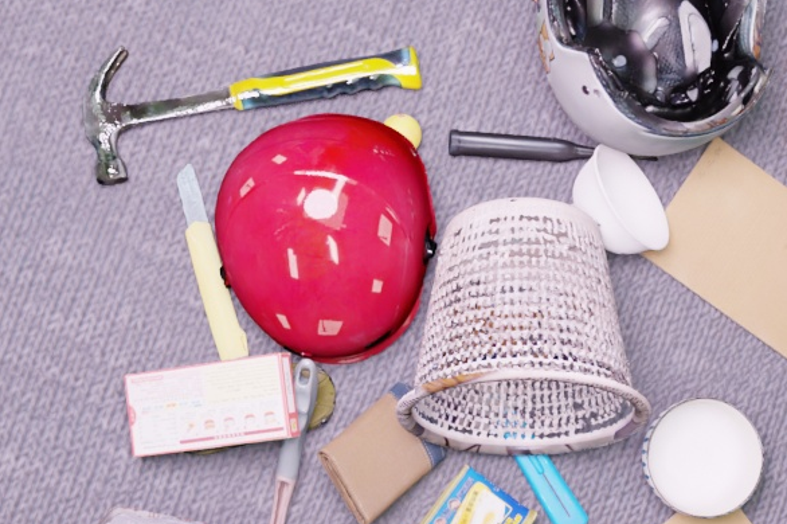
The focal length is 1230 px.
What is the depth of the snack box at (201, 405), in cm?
111.9
